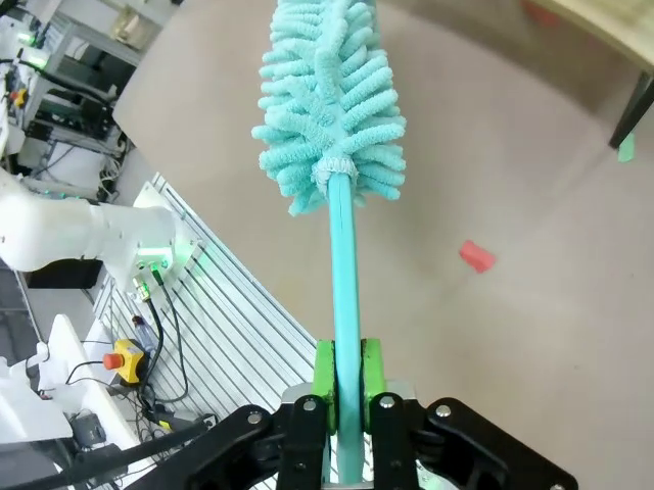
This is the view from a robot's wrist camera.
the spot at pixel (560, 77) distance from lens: 12.4 inches
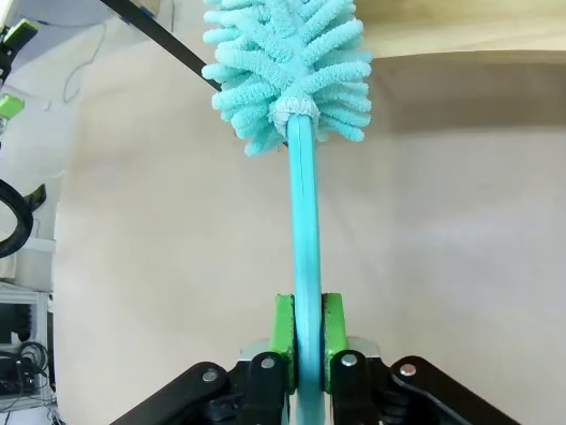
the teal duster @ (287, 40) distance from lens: 5.7 inches
